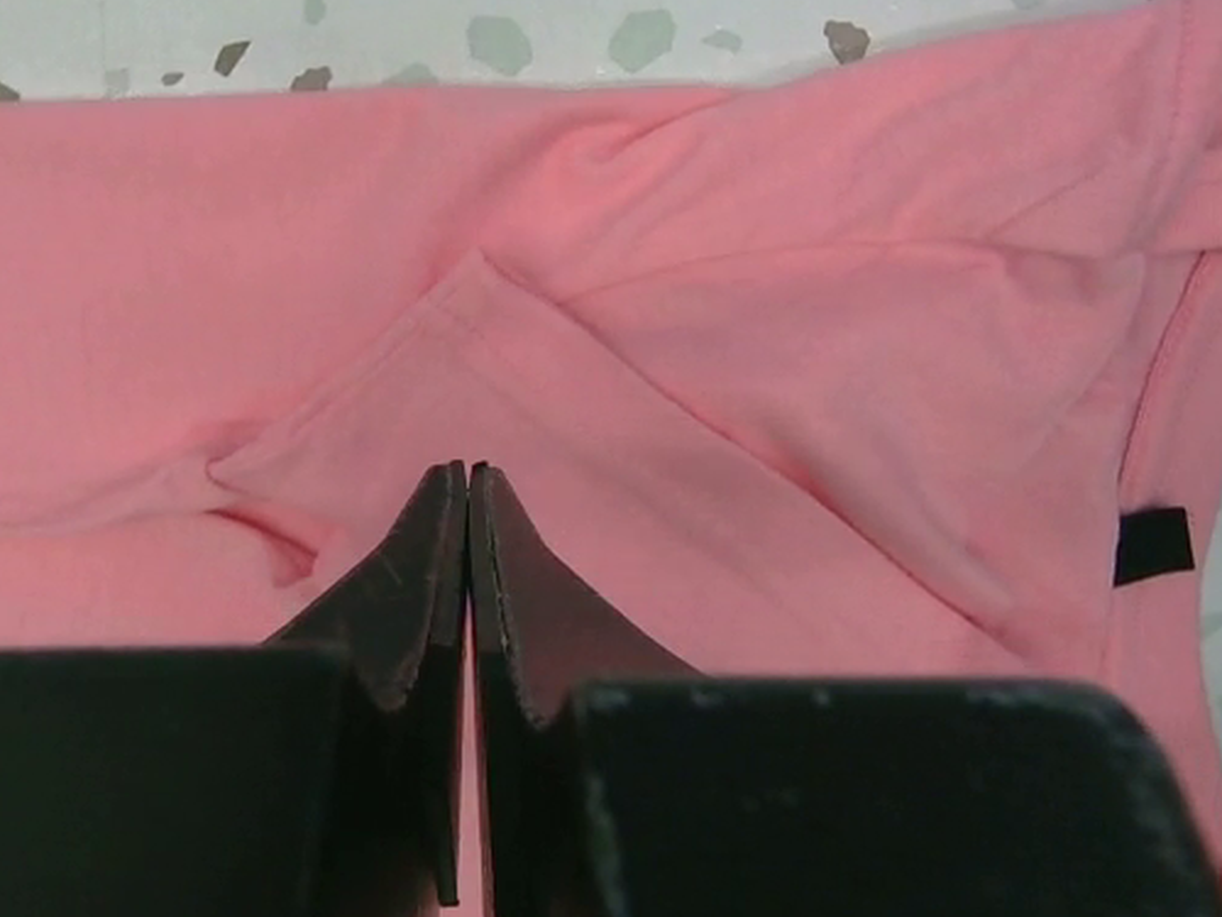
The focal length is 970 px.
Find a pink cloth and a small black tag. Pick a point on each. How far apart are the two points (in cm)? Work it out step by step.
Pink cloth: pixel (829, 360), depth ≈ 21.7 cm
Small black tag: pixel (1154, 534), depth ≈ 21.4 cm
Offset across the image ≈ 8.3 cm
Depth offset = 21.7 - 21.4 = 0.3 cm
Straight-line distance = √(offset across the image² + depth offset²) = √(8.3² + 0.3²) = 8.3 cm
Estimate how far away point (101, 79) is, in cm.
22.8
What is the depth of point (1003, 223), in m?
0.203
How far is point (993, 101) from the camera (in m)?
0.199
